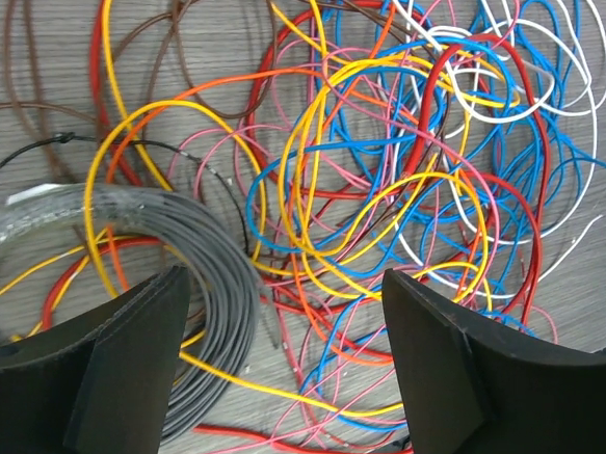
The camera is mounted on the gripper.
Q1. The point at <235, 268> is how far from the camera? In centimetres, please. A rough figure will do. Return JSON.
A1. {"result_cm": 17}

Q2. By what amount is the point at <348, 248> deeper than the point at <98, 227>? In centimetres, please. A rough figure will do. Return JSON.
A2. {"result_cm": 5}

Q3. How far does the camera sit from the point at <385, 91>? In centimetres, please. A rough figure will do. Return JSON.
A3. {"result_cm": 20}

